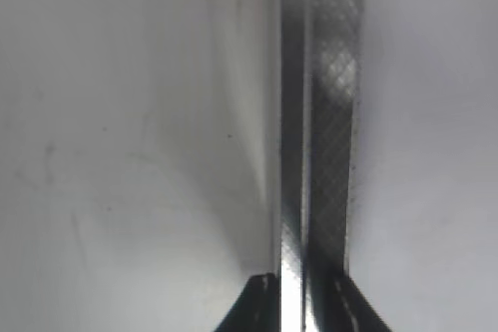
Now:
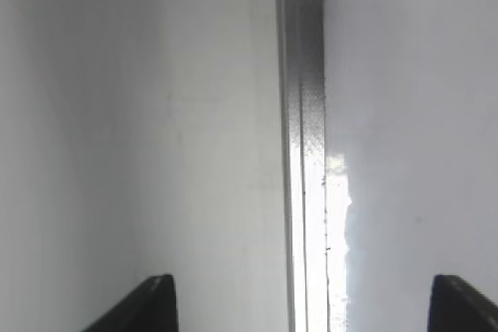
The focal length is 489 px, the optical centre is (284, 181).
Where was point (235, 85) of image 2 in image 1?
[186, 128]
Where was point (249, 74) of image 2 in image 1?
[216, 108]
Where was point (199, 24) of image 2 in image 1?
[106, 2]
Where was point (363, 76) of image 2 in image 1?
[443, 122]
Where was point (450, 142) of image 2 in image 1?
out of view
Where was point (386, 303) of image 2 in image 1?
out of view
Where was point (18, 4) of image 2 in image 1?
out of view
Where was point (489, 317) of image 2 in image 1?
on the gripper
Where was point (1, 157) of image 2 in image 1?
out of view
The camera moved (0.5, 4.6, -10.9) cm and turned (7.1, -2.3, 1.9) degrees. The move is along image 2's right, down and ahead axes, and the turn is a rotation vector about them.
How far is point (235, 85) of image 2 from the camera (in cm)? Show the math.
In image 1: (186, 128)
Lens distortion: small
Without the rotation = (186, 128) rotated by (-7.1, 2.3, -1.9) degrees = (206, 192)
Parallax in y = 192 - 85 = 107 px
Pixels from centre = 192 - 181 = 11 px
Depth = (focal length × move down - pixels from centre × move ahead) / parallax = (489 × 4.6 - 11 × (-10.9)) / 107 = (2249.4 - (-119.9)) / 107 = 2369.3 / 107 = 22.1 cm
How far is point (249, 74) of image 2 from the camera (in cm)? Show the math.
In image 1: (216, 108)
Lens distortion: small
Without the rotation = (216, 108) rotated by (-7.1, 2.3, -1.9) degrees = (235, 171)
Parallax in y = 171 - 74 = 97 px
Pixels from centre = 171 - 181 = -10 px
Depth = (focal length × move down - pixels from centre × move ahead) / parallax = (489 × 4.6 - (-10) × (-10.9)) / 97 = (2249.4 - 109) / 97 = 2140.4 / 97 = 22.1 cm
